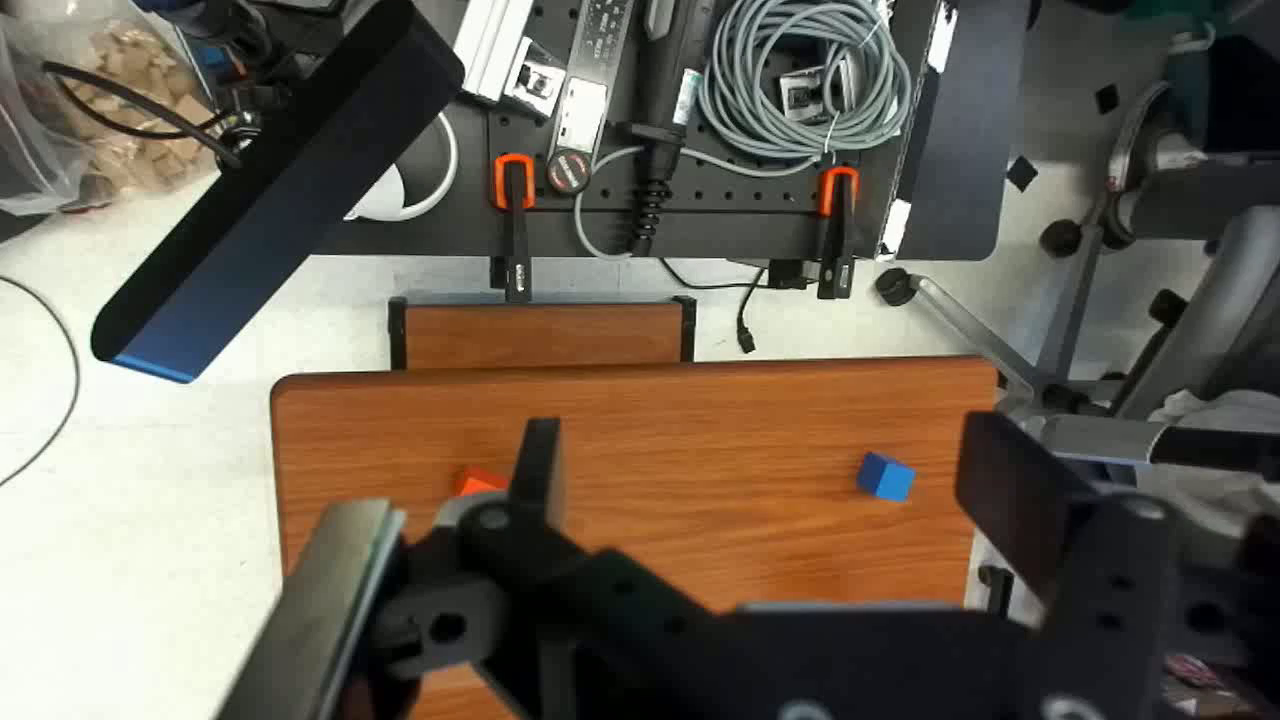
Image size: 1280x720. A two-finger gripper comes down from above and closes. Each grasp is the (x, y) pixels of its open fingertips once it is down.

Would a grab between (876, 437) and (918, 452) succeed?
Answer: No

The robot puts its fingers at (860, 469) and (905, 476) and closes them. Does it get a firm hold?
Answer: Yes

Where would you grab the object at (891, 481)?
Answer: [[881, 436], [884, 505]]

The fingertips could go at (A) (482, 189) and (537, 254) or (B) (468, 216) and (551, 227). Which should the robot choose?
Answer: B

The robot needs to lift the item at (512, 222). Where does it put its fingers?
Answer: [[491, 227], [537, 229]]

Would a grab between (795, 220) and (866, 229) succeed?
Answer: Yes

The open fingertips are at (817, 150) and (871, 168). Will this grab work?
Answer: No

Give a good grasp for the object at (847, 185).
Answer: [[800, 262], [862, 208]]

